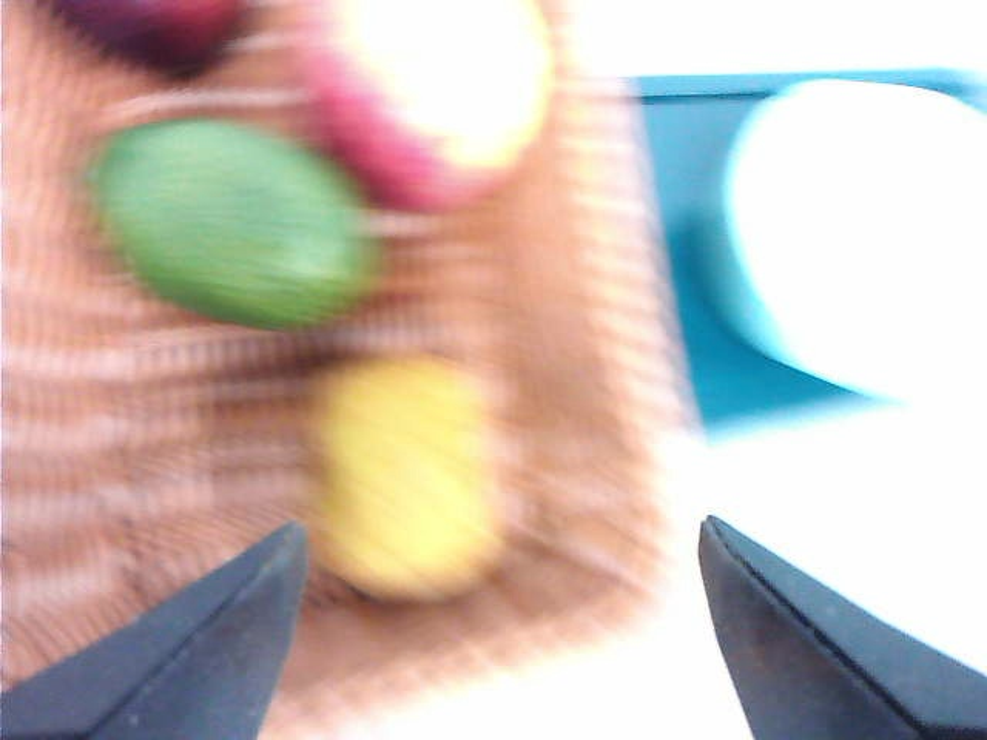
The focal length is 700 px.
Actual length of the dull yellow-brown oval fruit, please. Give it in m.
about 0.075 metres

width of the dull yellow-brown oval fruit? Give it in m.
about 0.048 metres

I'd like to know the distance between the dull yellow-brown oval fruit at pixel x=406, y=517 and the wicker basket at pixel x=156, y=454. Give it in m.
about 0.090 metres

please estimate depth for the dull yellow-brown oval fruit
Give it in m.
about 0.199 metres

